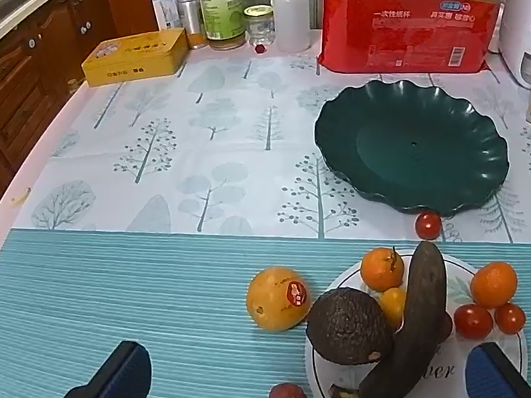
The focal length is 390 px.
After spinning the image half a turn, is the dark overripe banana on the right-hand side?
No.
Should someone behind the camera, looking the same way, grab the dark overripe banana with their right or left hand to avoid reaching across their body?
Right.
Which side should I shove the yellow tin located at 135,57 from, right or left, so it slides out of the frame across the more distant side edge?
Left.
